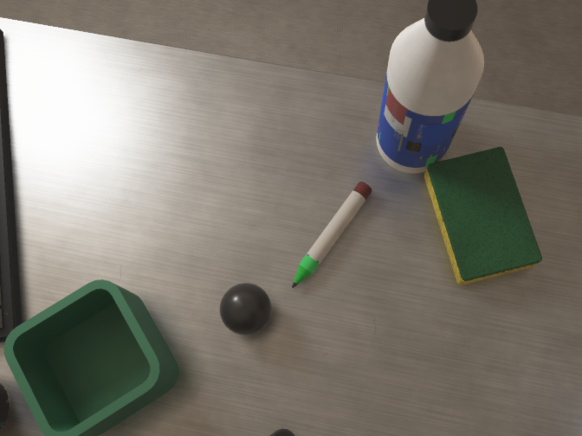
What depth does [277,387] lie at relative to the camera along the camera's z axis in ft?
1.760

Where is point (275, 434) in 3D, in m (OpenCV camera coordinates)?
(-0.012, 0.174, 0.519)

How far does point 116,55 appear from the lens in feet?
2.062

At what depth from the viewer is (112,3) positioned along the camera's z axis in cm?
139.2

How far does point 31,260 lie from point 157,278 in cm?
11.5

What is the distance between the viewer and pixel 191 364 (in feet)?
1.792

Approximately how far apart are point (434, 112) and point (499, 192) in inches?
5.02

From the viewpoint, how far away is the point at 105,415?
0.479 m

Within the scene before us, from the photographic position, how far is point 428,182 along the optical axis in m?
0.564

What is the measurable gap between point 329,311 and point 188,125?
0.711ft

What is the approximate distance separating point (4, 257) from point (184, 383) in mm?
192

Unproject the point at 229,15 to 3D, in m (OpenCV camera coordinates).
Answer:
(-0.128, -0.427, 1.367)

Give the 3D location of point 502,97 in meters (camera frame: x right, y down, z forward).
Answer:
(0.421, -0.240, 1.278)

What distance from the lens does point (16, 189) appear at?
0.599 meters

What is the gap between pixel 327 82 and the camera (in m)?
0.607

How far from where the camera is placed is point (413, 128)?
0.486m
